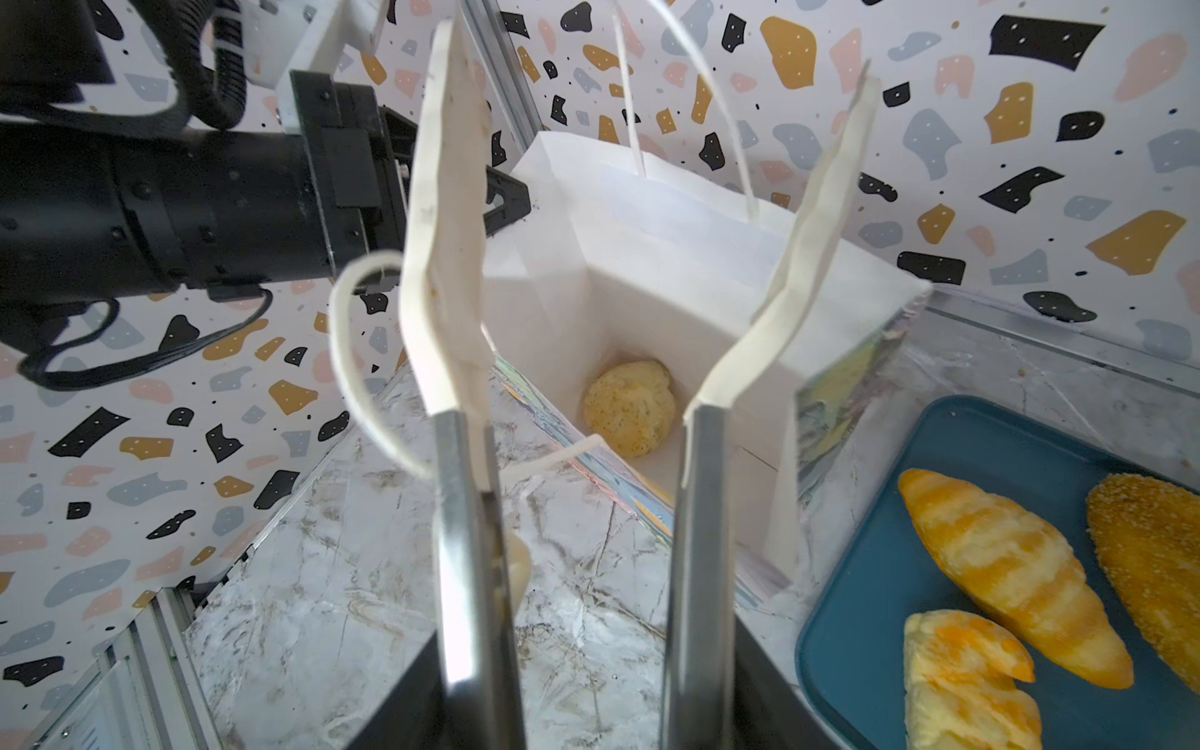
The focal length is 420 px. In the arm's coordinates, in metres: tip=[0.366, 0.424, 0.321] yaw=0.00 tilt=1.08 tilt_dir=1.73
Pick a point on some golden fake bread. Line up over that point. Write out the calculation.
Golden fake bread: at (969, 707)
Spot straight below the gripper: (585, 611)
Gap right in the picture ≈ 0.155 m
Gap up in the picture ≈ -0.028 m
Picture right, in the arm's axes = (cos(yaw), sin(yaw)) = (cos(0.00), sin(0.00)) = (1.000, 0.000)
Picture up, in the arm's axes = (-sin(yaw), cos(yaw)) = (0.000, 1.000)
Move = gap right × picture right + gap up × picture up = 0.155 × (1.000, 0.000) + (-0.028) × (0.000, 1.000) = (0.155, -0.028) m
New position = tip + move = (0.366, 0.424) + (0.155, -0.028) = (0.521, 0.396) m
Distance to move = √(0.155² + (-0.028)²) = 0.158 m
Lined up already (within 0.02 m)? 0.158 ≥ 0.02, so no
